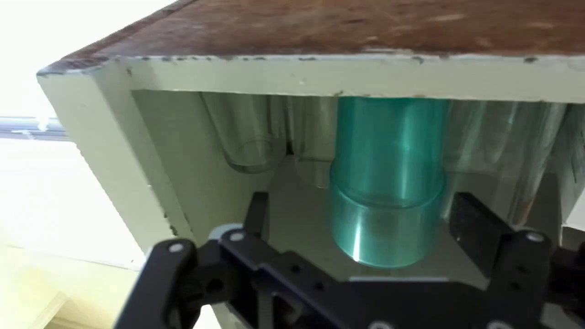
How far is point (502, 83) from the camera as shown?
0.503 feet

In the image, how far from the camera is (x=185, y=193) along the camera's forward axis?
0.313m

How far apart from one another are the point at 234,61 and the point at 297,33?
55mm

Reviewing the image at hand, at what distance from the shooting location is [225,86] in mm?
191

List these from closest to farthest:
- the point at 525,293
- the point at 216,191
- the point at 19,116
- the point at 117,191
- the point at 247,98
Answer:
1. the point at 525,293
2. the point at 117,191
3. the point at 247,98
4. the point at 216,191
5. the point at 19,116

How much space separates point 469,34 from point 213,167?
0.860 feet

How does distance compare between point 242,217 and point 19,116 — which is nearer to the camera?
point 242,217

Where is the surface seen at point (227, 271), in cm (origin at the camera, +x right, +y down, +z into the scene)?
(-2.3, 3.6, 11.4)

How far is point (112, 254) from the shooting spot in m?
0.999

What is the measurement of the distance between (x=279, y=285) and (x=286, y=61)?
122 mm

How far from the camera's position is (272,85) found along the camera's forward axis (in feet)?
0.603

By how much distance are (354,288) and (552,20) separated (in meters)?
0.198

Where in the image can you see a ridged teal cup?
(385,228)

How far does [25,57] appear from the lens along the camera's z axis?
639 mm

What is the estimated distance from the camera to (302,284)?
0.278 ft

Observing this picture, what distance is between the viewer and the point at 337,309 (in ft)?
0.243

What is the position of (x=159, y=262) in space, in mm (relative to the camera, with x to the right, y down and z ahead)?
(-40, 29, 100)

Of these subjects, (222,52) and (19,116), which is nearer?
(222,52)
